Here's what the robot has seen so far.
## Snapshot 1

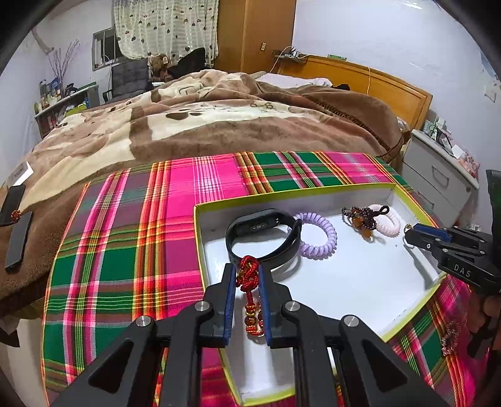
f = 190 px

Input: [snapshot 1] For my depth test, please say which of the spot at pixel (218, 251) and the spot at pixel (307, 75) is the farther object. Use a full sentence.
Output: Between the spot at pixel (218, 251) and the spot at pixel (307, 75), the greater distance from the camera belongs to the spot at pixel (307, 75).
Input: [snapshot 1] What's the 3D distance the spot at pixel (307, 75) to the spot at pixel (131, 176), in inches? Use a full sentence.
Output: The 3D distance between the spot at pixel (307, 75) and the spot at pixel (131, 176) comes to 68.5 in.
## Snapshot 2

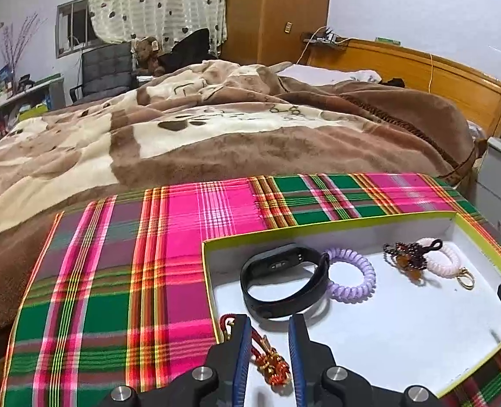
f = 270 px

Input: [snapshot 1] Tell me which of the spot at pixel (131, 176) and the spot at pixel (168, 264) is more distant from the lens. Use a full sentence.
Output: Checking the spot at pixel (131, 176) against the spot at pixel (168, 264), the farther from the camera turns out to be the spot at pixel (131, 176).
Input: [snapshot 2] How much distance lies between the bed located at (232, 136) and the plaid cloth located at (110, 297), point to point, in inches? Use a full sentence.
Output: Going straight from the bed located at (232, 136) to the plaid cloth located at (110, 297) covers 19.1 in.
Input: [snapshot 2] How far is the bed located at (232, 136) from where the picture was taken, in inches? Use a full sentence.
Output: From where the picture was taken, the bed located at (232, 136) is about 23.8 in away.
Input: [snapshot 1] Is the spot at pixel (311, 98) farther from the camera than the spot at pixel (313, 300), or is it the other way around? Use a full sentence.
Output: When the spot at pixel (311, 98) and the spot at pixel (313, 300) are compared by camera distance, the farther is the spot at pixel (311, 98).
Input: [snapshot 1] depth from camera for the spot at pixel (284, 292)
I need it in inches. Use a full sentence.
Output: The distance between the lens and the spot at pixel (284, 292) is 3.5 in.
